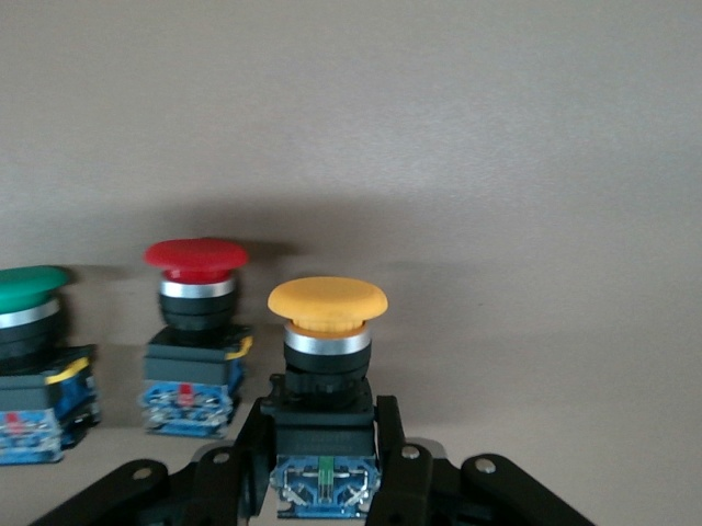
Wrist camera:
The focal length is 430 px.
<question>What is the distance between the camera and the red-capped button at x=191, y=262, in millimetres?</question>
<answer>about 162 millimetres</answer>
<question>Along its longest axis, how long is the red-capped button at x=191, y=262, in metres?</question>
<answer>about 0.037 metres</answer>
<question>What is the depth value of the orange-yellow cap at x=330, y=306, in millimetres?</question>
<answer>about 139 millimetres</answer>
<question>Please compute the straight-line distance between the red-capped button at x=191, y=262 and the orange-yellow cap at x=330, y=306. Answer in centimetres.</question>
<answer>about 6.1 centimetres</answer>
